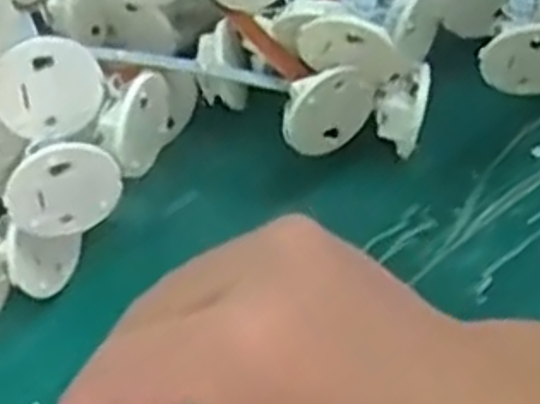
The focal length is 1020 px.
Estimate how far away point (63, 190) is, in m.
0.345
